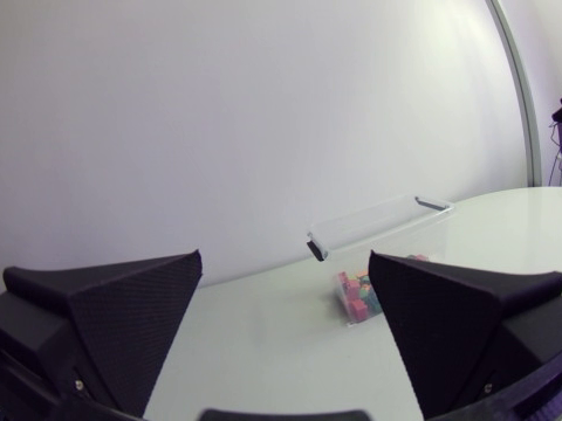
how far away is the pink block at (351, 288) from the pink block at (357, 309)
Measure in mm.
approx. 54 mm

